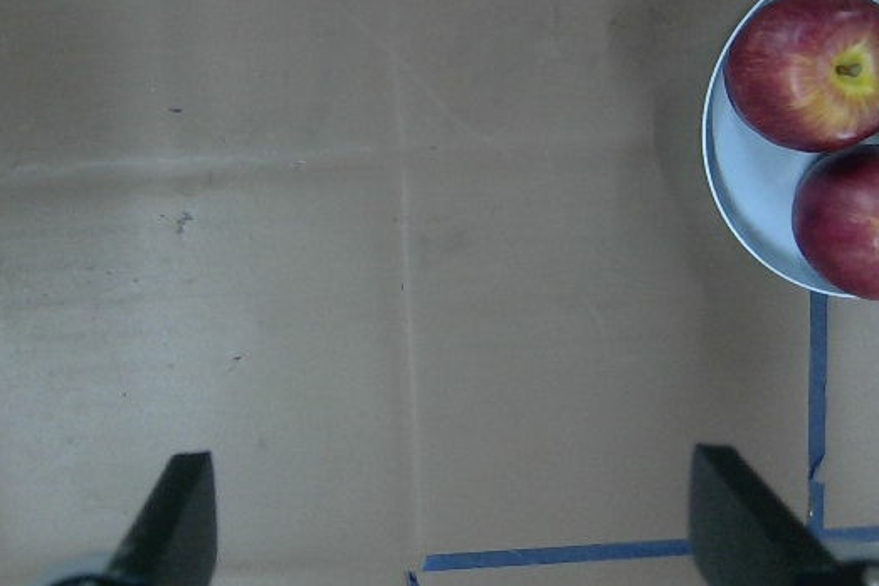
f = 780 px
To come in line with the gripper, should the plate at (753, 173) be moved right or left in this photo? Left.
is the gripper right of the apple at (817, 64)? No.
Quick one: down or up in the image to get the gripper clear of the plate at (753, 173)? Down.
